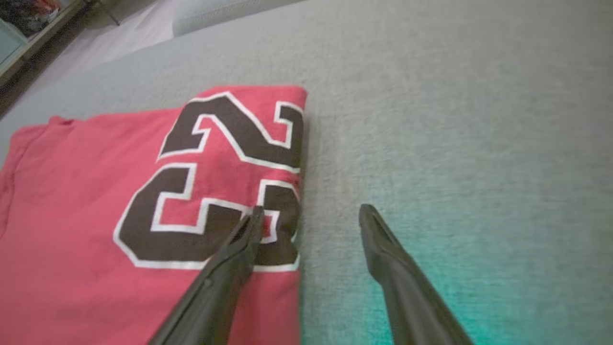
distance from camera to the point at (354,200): 12 cm
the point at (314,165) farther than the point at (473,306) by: 4 cm
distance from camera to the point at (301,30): 19 cm
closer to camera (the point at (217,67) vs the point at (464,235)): the point at (464,235)
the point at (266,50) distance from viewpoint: 19 cm
